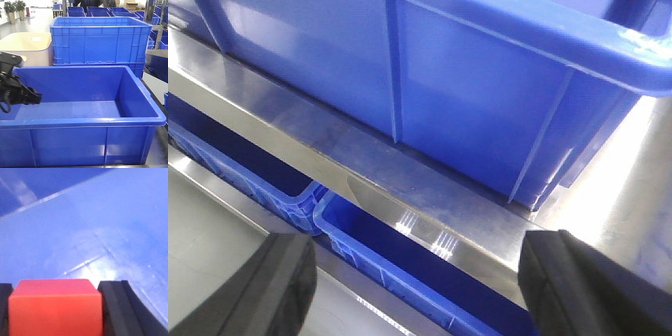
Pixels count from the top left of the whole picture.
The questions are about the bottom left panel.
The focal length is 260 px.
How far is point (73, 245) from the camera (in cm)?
32.1
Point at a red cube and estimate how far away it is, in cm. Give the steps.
Pixel: (54, 322)
Edge pixels: (9, 325), (102, 325)
Apparent span = 102 - 9 = 93 px
Physical span ≈ 3.3 cm
Distance from the camera = focal length * physical span / apparent span = 260 * 3.3 / 93 = 9.2 cm
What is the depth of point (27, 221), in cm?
34.6
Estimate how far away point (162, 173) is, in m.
0.383
